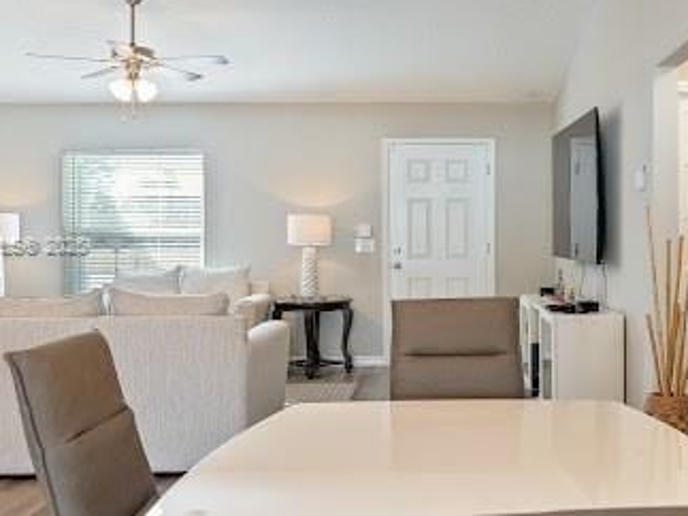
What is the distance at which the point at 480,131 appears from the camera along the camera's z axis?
743 centimetres

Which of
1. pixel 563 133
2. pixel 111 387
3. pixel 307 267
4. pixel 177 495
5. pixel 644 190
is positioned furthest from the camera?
pixel 307 267

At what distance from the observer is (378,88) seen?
23.5ft

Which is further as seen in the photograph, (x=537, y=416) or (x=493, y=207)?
(x=493, y=207)

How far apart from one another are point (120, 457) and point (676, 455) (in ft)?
3.68

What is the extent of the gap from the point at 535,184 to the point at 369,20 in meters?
2.47

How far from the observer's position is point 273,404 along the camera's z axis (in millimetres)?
4731

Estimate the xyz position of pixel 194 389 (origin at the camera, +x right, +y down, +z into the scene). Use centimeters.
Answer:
(-71, 64, 412)

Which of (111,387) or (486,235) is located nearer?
(111,387)

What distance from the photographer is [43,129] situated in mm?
7880

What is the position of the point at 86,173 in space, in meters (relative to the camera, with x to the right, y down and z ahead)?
(-2.32, -0.77, 7.83)

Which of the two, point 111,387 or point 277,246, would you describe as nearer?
point 111,387

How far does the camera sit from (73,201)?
7.85 meters

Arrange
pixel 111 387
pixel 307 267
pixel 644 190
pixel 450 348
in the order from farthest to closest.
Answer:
1. pixel 307 267
2. pixel 644 190
3. pixel 450 348
4. pixel 111 387

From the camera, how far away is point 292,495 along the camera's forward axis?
1.45m

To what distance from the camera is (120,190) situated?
779 centimetres

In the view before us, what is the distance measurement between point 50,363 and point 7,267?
669 centimetres

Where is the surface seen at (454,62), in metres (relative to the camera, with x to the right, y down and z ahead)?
(0.89, -1.56, 6.44)

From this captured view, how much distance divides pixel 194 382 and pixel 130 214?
13.0 ft

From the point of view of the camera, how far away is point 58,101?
307 inches

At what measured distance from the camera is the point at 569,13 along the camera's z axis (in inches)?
214

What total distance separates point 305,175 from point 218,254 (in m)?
1.08

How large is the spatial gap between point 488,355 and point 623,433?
27.5 inches
